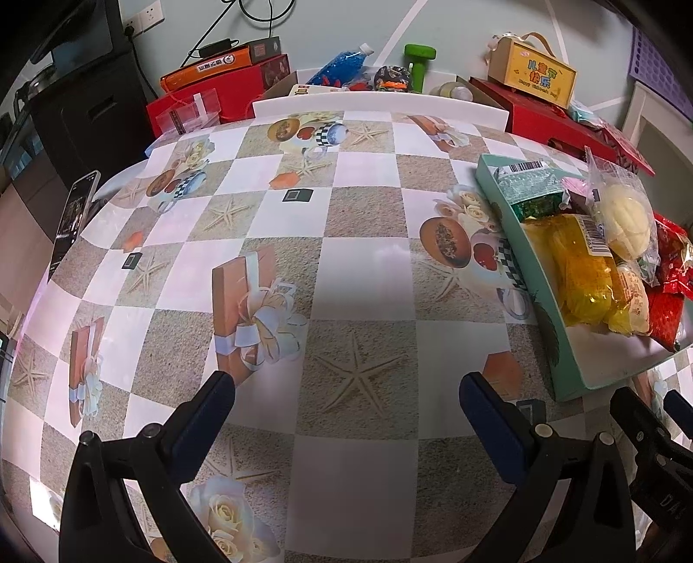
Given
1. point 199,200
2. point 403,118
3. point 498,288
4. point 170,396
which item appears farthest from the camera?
point 403,118

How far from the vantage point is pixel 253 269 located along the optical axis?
0.179 meters

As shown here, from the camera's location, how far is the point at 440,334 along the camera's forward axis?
14.6cm

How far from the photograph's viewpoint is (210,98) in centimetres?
37.7

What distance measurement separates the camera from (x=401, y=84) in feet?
1.396

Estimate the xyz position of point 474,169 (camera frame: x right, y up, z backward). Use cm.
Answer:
(14.2, 14.1, -24.3)

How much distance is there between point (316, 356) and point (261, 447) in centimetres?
6.0

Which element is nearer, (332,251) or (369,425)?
(369,425)

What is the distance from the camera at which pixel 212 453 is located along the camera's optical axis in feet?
0.378

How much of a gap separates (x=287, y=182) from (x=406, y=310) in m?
0.170

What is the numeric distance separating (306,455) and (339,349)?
0.061 meters

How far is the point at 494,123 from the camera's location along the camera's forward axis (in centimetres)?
30.5

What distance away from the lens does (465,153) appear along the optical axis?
0.255 meters

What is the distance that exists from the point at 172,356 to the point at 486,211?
274 mm

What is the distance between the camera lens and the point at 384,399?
129mm

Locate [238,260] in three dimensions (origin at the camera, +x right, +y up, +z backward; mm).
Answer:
(-79, 28, -185)

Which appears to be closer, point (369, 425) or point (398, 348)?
point (369, 425)
